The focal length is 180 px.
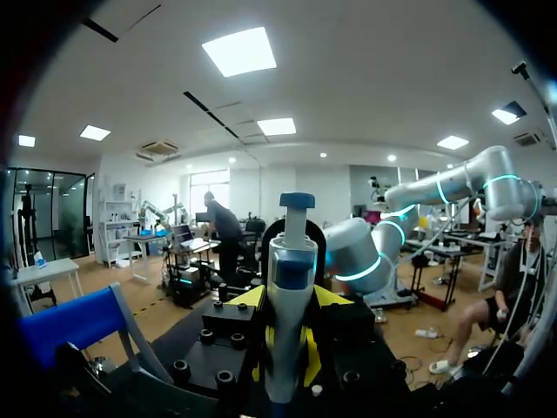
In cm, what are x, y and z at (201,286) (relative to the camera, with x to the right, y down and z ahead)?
(-127.5, 102.4, 240.3)

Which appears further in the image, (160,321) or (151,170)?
(151,170)

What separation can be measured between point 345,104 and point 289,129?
1178 millimetres

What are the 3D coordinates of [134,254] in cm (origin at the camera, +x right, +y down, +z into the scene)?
(-380.9, 91.5, 337.1)

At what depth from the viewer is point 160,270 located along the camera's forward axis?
293.4 centimetres

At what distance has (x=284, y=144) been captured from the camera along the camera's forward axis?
3677mm

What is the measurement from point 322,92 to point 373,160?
3.23 meters

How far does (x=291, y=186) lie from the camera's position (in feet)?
17.28

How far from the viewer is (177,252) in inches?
65.95

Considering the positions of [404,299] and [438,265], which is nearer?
[404,299]

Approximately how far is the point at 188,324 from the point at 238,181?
5253mm

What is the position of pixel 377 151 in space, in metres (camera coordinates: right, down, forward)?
(2.111, -1.551, 3.784)

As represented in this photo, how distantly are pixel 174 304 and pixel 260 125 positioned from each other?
9.879ft

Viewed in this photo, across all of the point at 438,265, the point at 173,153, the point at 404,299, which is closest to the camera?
the point at 404,299

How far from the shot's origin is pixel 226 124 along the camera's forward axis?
9.041 ft

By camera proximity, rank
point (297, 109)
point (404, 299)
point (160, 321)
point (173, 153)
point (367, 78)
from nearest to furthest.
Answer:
point (160, 321) → point (367, 78) → point (404, 299) → point (297, 109) → point (173, 153)

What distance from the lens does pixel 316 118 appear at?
2693 mm

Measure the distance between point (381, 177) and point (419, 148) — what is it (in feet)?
5.92

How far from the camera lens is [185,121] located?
235.4cm

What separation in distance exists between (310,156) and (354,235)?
4490mm

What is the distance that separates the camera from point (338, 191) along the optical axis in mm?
5179

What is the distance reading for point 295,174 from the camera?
5.26m

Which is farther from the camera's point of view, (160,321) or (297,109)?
(297,109)
